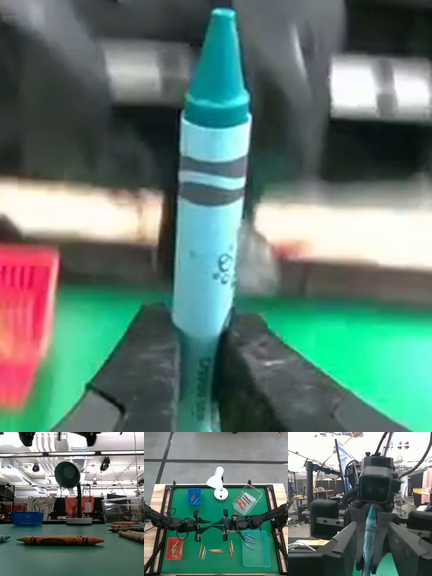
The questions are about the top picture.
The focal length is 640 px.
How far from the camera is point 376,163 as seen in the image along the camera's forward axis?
0.20m

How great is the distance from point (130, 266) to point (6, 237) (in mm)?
111

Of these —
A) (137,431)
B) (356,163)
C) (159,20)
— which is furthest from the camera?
(356,163)

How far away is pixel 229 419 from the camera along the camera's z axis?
0.298 feet

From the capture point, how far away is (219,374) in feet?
0.31

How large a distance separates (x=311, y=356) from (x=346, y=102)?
37.1cm

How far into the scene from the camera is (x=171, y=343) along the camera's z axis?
0.295ft

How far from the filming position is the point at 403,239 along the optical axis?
710mm

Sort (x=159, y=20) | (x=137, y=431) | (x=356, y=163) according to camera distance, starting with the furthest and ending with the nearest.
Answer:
(x=356, y=163) → (x=159, y=20) → (x=137, y=431)

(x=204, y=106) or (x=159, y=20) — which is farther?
(x=159, y=20)

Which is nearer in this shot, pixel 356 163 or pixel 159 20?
pixel 159 20

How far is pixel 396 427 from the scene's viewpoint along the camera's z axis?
6.9cm

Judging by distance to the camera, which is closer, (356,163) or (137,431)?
(137,431)

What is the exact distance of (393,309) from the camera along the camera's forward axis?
605mm

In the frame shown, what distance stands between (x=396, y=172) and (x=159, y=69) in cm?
8.0

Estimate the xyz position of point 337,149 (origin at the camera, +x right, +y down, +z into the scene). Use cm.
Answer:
(3.5, -1.9, 19.0)

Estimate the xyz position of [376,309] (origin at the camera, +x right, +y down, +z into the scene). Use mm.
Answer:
(146, 87, 603)

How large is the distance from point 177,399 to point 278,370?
0.02 metres

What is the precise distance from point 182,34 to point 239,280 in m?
0.41

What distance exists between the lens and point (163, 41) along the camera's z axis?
0.544ft

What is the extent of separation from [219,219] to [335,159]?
4.51 inches

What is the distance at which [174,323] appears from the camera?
9.7cm

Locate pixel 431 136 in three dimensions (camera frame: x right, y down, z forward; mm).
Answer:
(62, -23, 192)
